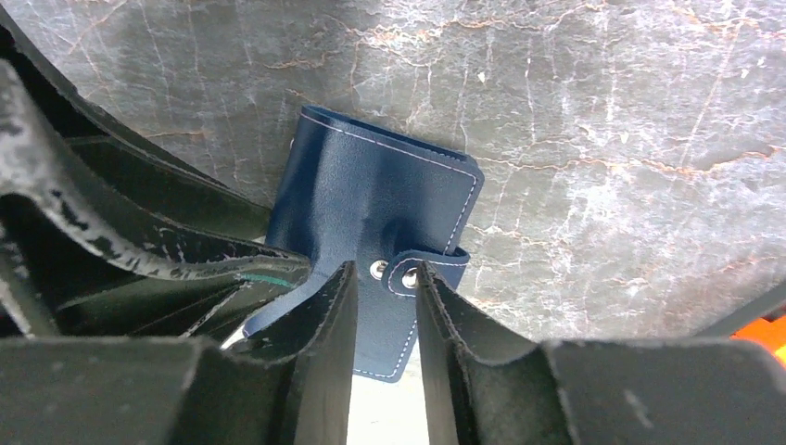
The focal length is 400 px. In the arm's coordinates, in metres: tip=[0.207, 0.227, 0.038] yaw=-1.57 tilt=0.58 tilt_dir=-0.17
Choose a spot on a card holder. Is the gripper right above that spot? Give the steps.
Card holder: pixel (374, 201)
Spot straight below the gripper: (384, 259)
Gap right in the image ~ -0.004 m
Gap up in the image ~ 0.022 m
Image right, in the arm's axes = (cos(yaw), sin(yaw)) = (cos(-1.57), sin(-1.57)) = (0.001, -1.000)
Image up, in the arm's axes = (-sin(yaw), cos(yaw)) = (1.000, 0.001)
Move = gap right * image right + gap up * image up = -0.004 * (0.001, -1.000) + 0.022 * (1.000, 0.001) = (0.022, 0.004) m
Goal = tip + move = (0.207, 0.227) + (0.022, 0.004) = (0.229, 0.231) m
Distance to move = sqrt(0.022**2 + 0.004**2) = 0.022 m
Lined up (within 0.02 m)? 0.022 >= 0.02, so no
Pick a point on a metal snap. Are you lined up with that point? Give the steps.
Metal snap: pixel (377, 268)
Spot straight below the gripper: (384, 259)
Gap right in the image ~ -0.003 m
Gap up in the image ~ -0.006 m
Image right, in the arm's axes = (cos(yaw), sin(yaw)) = (cos(-1.57), sin(-1.57)) = (0.001, -1.000)
Image up, in the arm's axes = (-sin(yaw), cos(yaw)) = (1.000, 0.001)
Move = gap right * image right + gap up * image up = -0.003 * (0.001, -1.000) + (-0.006) * (1.000, 0.001) = (-0.006, 0.003) m
Goal = tip + move = (0.207, 0.227) + (-0.006, 0.003) = (0.201, 0.230) m
Distance to move = sqrt((-0.006)**2 + 0.003**2) = 0.007 m
Lined up (within 0.02 m)? 0.007 < 0.02, so yes
